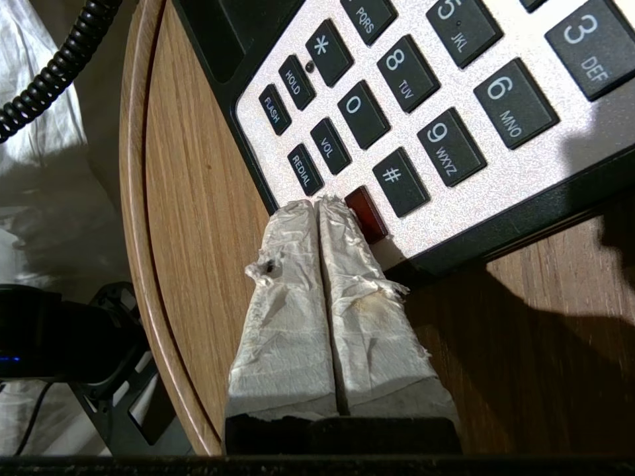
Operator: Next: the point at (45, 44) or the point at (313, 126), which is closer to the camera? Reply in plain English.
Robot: Of the point at (45, 44) and the point at (313, 126), the lower depth value goes to the point at (313, 126).
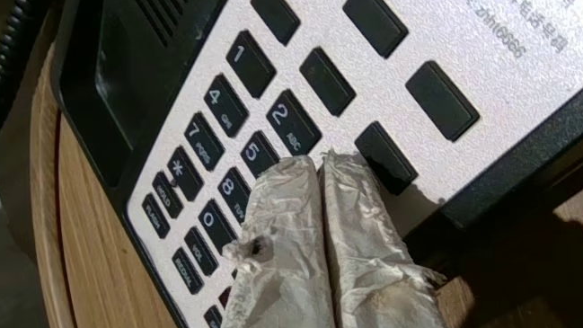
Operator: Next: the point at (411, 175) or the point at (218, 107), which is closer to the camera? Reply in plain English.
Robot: Of the point at (411, 175) and the point at (218, 107), the lower depth value goes to the point at (411, 175).
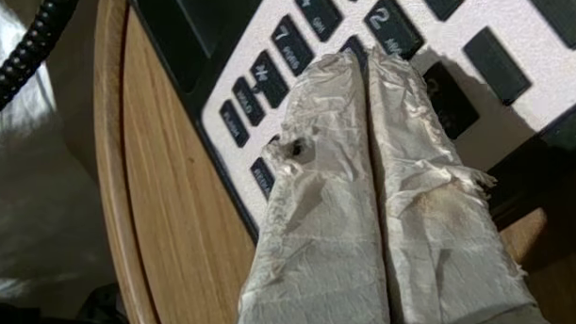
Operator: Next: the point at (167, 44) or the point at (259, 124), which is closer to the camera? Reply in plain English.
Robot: Of the point at (167, 44) and the point at (259, 124), the lower depth value goes to the point at (259, 124).
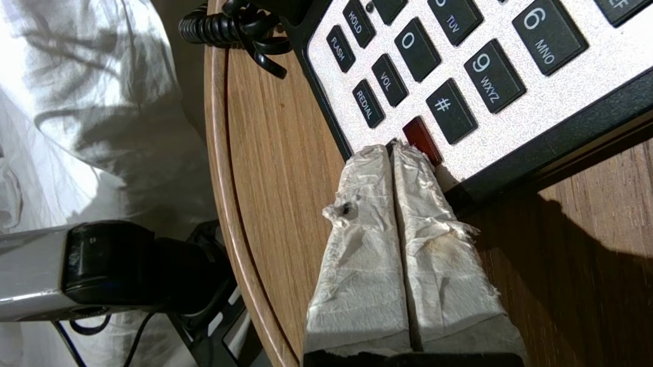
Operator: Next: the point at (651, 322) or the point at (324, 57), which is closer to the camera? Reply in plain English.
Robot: Of the point at (651, 322) and the point at (324, 57), the lower depth value goes to the point at (651, 322).
